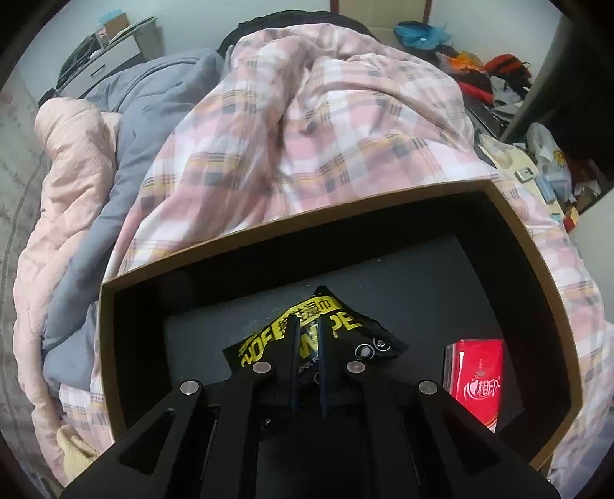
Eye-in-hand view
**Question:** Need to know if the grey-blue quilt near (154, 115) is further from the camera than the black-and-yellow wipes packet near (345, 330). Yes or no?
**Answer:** yes

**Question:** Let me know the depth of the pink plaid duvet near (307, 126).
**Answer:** approx. 11.1 inches

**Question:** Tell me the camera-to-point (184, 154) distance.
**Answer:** approx. 8.5 inches

